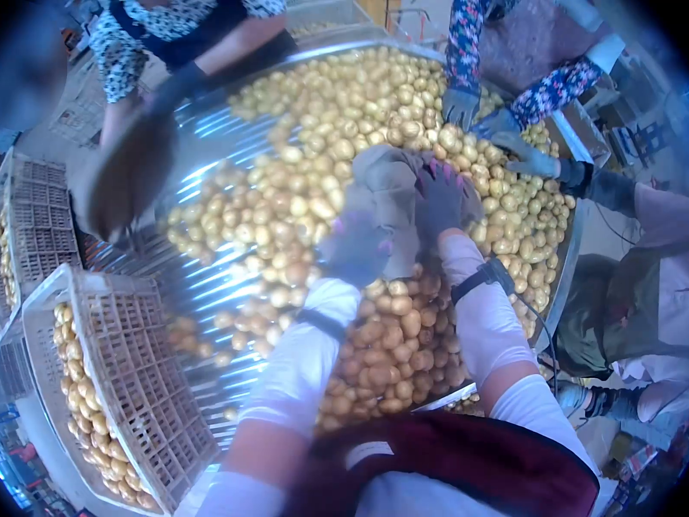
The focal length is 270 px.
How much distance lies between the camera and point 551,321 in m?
0.50

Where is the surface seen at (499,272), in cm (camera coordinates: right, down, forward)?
(25.4, 2.2, 38.1)

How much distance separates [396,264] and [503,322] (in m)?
0.23

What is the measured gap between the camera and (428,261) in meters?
0.50

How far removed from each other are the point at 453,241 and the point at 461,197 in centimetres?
14.4

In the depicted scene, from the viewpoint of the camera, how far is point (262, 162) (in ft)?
1.83

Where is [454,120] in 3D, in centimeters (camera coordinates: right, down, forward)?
(26.8, -33.3, 53.4)

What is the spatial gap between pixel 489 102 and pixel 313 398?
87.0 cm

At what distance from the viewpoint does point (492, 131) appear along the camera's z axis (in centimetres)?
51.7

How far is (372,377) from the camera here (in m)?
0.45

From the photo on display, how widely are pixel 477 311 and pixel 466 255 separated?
0.10 m

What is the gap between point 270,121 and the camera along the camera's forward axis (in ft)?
1.91

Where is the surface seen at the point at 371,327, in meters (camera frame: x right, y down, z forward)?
(0.052, 0.132, 0.496)

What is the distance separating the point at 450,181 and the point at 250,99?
0.55 metres

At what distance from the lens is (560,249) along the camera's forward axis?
21.85 inches

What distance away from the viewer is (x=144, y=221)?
0.52 m

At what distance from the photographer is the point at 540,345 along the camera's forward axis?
0.48 metres

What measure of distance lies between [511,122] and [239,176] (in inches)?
26.57
